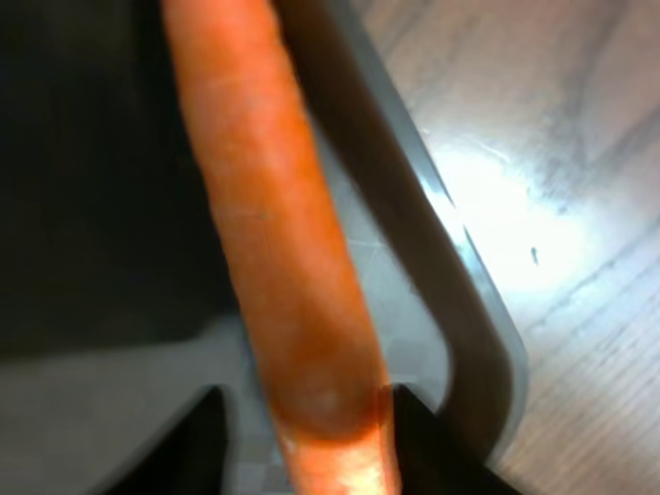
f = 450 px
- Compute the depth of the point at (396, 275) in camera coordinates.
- The depth is 11 centimeters.
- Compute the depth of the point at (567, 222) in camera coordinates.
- The depth is 12 centimeters.
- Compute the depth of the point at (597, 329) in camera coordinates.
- The depth is 13 centimeters.
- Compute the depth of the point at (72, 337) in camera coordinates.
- The depth is 10 centimeters.
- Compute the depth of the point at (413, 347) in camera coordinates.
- The depth is 12 centimeters.
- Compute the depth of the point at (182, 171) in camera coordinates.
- The depth is 9 centimeters.
